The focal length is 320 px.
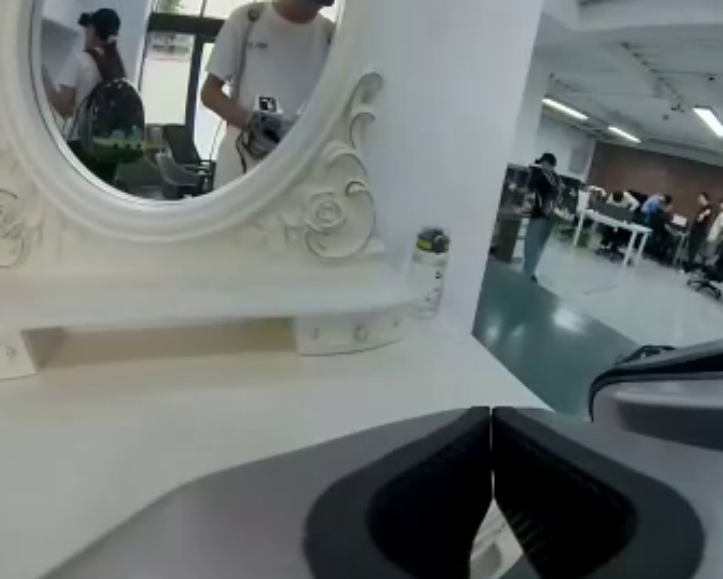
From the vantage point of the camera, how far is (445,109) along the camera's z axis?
0.513m

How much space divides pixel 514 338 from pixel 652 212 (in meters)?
3.859

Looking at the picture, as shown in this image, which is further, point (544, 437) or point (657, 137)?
point (657, 137)

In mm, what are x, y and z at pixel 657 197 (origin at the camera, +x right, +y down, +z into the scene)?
(4235, -1322, 3294)

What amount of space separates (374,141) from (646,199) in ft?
16.847

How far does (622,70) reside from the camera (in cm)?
227.5

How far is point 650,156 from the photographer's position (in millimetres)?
3330

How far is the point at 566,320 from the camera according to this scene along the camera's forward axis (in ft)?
6.879

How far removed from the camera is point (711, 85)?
165.7 centimetres

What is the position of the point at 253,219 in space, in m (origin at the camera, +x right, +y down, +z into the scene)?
(-0.163, -0.100, 0.499)

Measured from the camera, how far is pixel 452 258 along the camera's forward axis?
0.657 metres

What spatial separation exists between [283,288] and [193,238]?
15.0cm

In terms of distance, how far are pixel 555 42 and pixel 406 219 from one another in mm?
3200

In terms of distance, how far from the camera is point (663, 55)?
67.67 inches

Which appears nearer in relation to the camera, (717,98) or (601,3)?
(601,3)

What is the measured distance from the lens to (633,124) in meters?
3.145

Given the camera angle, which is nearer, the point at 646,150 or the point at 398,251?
the point at 398,251

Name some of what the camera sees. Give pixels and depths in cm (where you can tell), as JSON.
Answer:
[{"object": "small bottle", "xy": [430, 268], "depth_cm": 56.7}, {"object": "oval mirror", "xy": [186, 24]}]
